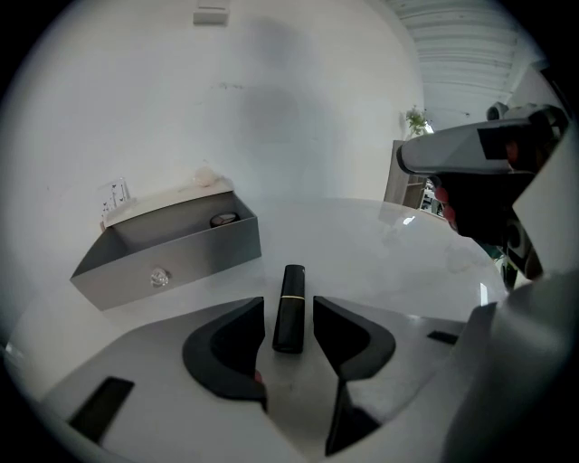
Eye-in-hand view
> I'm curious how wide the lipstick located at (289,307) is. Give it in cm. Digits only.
1.8
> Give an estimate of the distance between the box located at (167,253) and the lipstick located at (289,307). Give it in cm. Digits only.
11.9
